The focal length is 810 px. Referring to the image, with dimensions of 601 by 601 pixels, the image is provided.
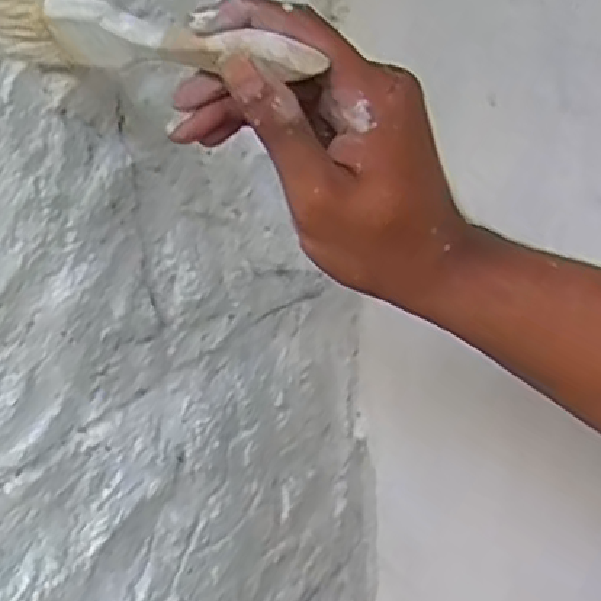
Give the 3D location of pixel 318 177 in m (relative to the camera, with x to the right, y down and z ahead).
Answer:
(0.007, -0.051, 0.336)

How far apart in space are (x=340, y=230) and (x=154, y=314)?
19.3 centimetres

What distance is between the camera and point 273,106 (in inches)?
12.96

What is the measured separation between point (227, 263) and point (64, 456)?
162 mm

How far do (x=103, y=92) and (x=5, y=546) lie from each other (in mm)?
259

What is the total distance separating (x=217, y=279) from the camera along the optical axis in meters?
0.54

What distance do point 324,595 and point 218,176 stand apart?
437mm

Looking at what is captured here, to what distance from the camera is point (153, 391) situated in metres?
0.52

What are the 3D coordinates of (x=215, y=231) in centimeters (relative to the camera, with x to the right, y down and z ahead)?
(-5.6, -4.5, 53.3)

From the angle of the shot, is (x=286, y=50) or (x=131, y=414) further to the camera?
(x=131, y=414)

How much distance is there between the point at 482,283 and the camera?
36.4cm

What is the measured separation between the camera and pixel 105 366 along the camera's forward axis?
478mm

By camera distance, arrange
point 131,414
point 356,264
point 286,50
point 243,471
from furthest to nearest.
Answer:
point 243,471
point 131,414
point 356,264
point 286,50

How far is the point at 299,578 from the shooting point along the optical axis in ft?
2.33

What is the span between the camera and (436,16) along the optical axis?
536 millimetres

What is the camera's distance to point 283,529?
26.55 inches

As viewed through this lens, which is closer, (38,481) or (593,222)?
(38,481)

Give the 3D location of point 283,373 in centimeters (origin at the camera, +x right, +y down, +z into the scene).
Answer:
(-1.3, 5.7, 62.8)

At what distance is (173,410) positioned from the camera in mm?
537

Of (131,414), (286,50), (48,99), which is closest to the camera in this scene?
(286,50)

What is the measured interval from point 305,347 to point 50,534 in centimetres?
24.9

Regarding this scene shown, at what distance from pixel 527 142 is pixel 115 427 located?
32.2cm
